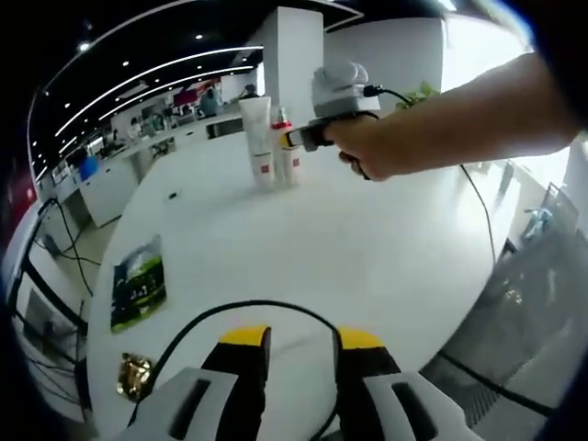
Say whether the point at (141, 217) sits closer to the lens than the point at (207, 348) does.
No.
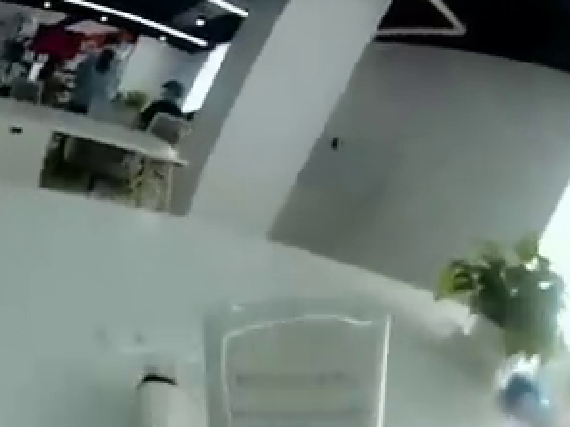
Say whether the point at (557, 337) sits closer to the lens than the point at (232, 87) does.
Yes.
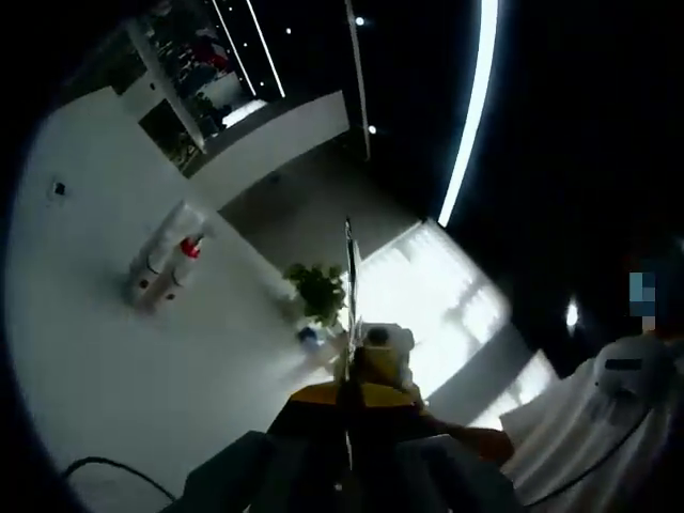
Say whether the potted plant @ (319, 289) sits closer to the lens than the point at (477, 168) does.
Yes.
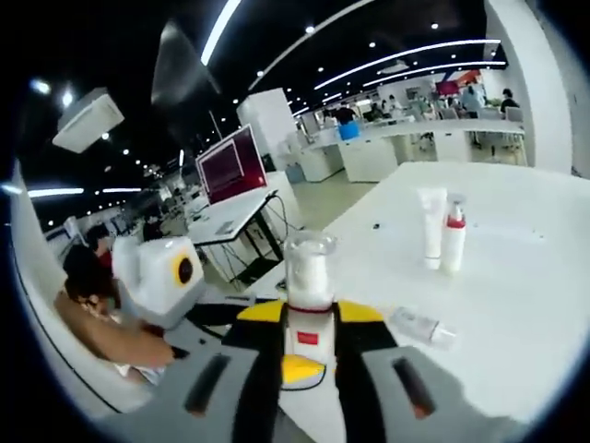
Say whether the pump bottle @ (309, 271) sits closer to the lens than the monitor @ (230, 166) does.
Yes.
